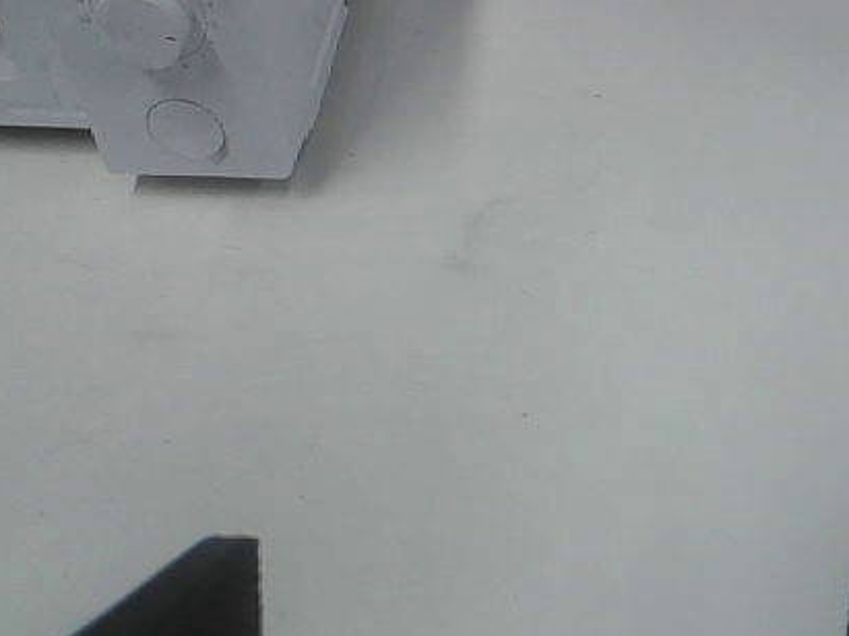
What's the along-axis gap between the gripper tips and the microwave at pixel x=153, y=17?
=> 35.4 centimeters
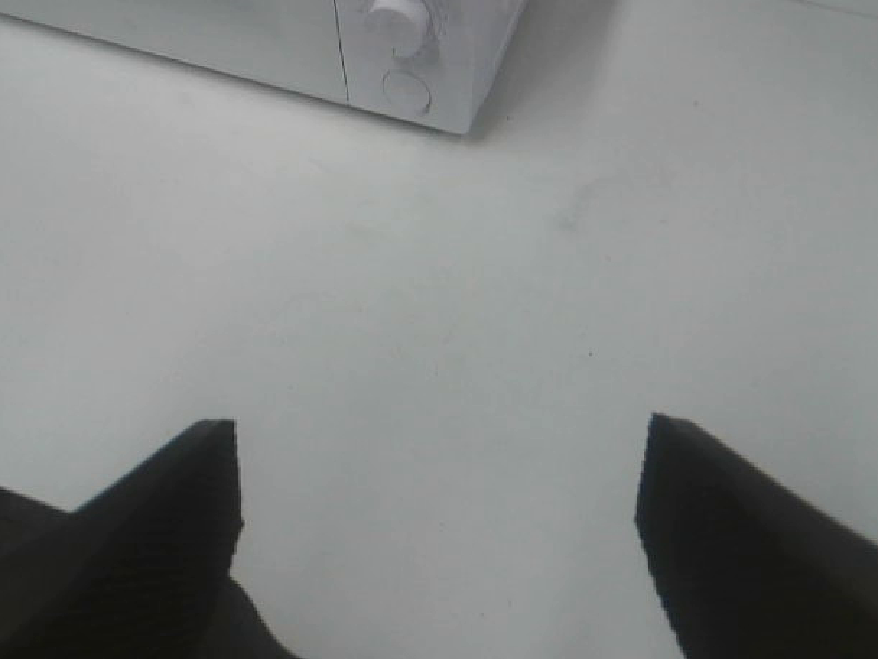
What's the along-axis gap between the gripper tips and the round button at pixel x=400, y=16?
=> 35.3 centimeters
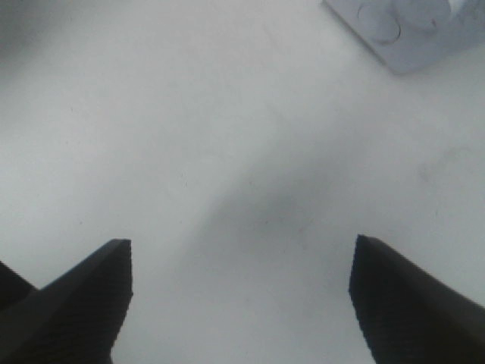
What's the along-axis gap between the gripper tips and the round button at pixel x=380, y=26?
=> 18.4 centimeters
